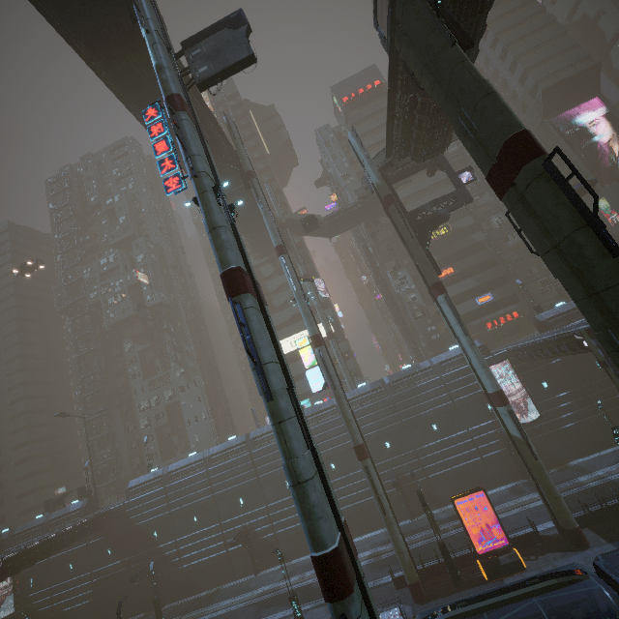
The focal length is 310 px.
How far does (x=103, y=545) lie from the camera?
3853 centimetres

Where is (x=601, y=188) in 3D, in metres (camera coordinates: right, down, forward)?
(43.52, -18.11, 46.19)

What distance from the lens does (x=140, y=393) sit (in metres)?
57.9

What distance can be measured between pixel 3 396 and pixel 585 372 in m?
98.4

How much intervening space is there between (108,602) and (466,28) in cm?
6211

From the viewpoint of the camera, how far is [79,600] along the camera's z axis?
37406mm

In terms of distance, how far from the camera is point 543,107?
4956 centimetres

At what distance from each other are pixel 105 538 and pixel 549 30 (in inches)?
3895

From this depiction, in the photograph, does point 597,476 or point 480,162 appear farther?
point 597,476

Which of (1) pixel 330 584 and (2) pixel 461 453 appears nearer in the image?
(1) pixel 330 584

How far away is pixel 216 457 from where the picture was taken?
127 feet

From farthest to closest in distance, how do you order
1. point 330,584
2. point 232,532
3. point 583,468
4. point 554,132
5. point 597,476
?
point 554,132 > point 232,532 > point 583,468 > point 597,476 > point 330,584

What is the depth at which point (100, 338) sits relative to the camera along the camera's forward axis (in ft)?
199

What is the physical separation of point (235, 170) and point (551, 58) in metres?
54.8

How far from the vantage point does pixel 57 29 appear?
20375 mm

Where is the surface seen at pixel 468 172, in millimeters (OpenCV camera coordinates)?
(14418, -12402, 28047)

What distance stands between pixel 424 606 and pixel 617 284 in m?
22.8

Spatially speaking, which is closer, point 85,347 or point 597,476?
point 597,476

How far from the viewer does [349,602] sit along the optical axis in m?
8.01

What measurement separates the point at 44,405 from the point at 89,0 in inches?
2961

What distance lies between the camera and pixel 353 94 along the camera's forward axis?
187 ft

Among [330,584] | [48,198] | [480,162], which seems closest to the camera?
[330,584]

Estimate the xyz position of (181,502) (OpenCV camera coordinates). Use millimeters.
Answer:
(-15540, 23398, 37531)
